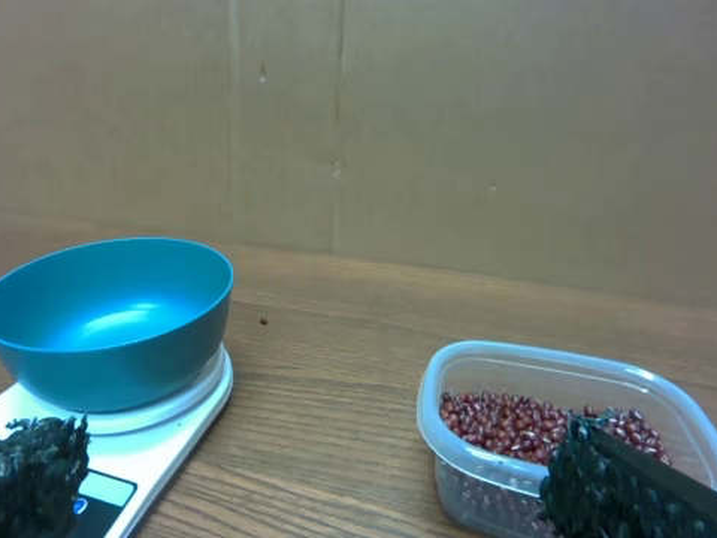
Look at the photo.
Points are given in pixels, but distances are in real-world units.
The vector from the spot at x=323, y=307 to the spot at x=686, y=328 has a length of 380 mm.
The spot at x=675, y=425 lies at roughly 298 mm from the camera.
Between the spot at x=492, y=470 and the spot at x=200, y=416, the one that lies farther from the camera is the spot at x=200, y=416.
